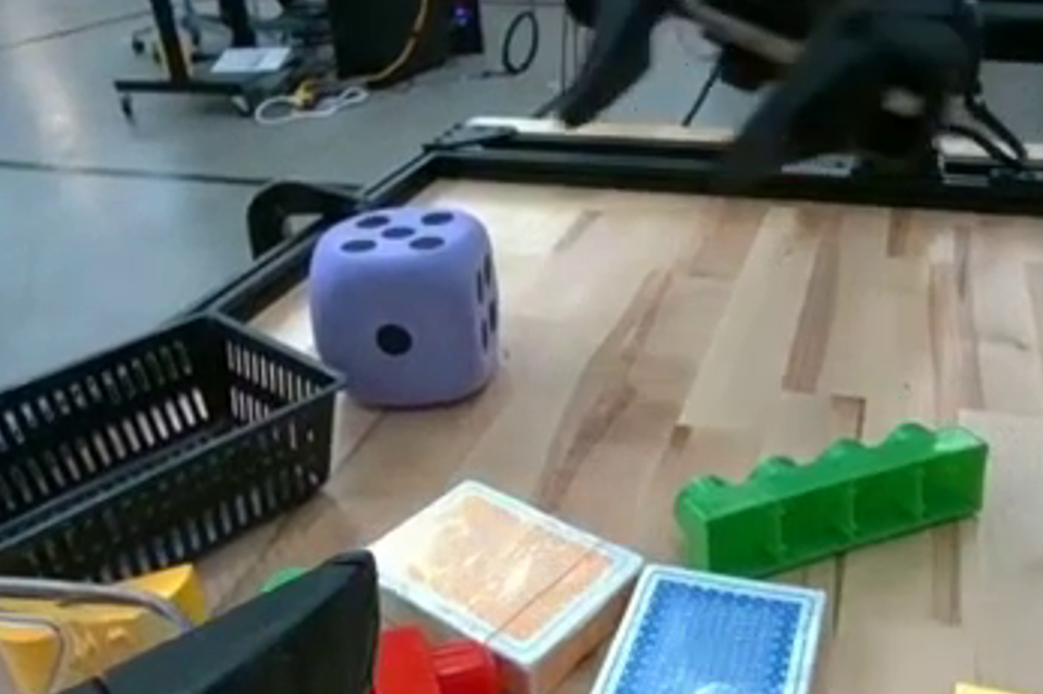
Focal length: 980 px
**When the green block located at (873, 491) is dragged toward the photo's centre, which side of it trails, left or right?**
right

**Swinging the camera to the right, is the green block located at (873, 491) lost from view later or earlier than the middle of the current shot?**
later

